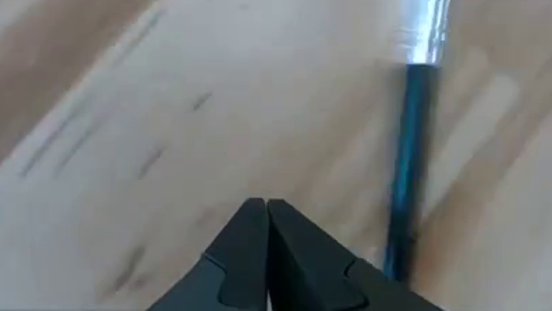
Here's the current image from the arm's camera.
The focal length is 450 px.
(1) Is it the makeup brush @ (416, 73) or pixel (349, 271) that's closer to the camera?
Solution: pixel (349, 271)
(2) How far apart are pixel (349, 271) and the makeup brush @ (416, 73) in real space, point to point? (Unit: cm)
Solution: 7.2 cm
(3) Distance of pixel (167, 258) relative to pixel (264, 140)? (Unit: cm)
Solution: 3.8 cm
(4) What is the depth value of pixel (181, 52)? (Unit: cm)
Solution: 10.8 cm
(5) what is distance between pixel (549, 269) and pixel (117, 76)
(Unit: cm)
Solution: 13.7 cm
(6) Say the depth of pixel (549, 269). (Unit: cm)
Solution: 14.4 cm
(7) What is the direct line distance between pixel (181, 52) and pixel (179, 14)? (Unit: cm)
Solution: 0.9 cm
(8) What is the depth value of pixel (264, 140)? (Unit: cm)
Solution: 11.6 cm
